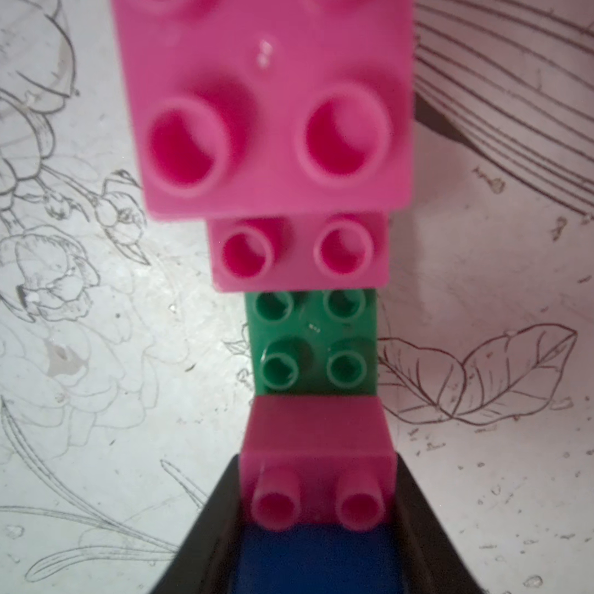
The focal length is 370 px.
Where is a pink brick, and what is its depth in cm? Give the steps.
Position in the image: (318, 458)
Edges: (239, 462), (396, 463)
Apparent span = √((396 − 239)² + (463 − 462)²) = 157 px
True span ≈ 3.1 cm
Depth = focal length × true span ÷ apparent span = 370 × 3.1 ÷ 157 = 7.3 cm
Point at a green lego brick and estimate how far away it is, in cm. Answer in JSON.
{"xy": [311, 332], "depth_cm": 8.7}
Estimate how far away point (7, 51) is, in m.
0.09
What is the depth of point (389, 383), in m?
0.12
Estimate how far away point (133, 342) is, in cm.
11.5
